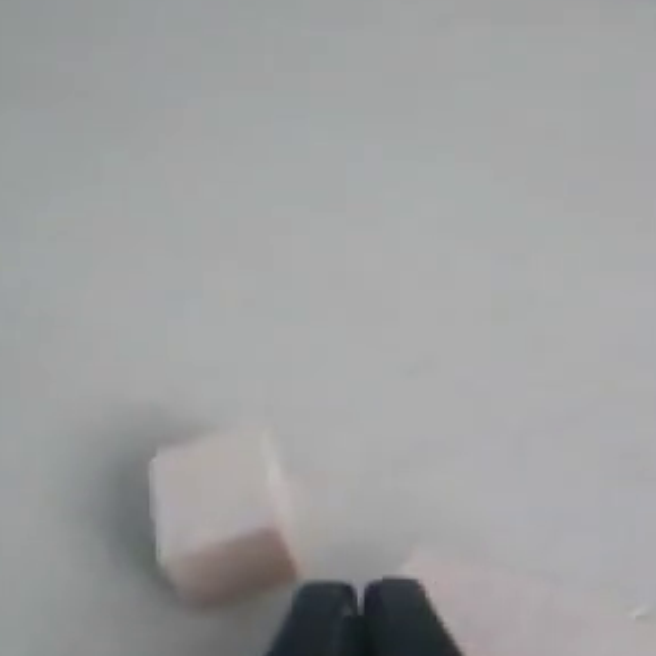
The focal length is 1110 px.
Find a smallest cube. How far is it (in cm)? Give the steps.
Position in the image: (222, 512)
Edges: (203, 436), (241, 599)
Apparent span = √((241 - 203)² + (599 - 436)²) = 167 px
Real span ≈ 5.7 cm
Distance = focal length · real span / apparent span = 1110 · 5.7 / 167 = 37.9 cm
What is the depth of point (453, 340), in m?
0.427
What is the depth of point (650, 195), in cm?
44.6
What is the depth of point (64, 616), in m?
0.396
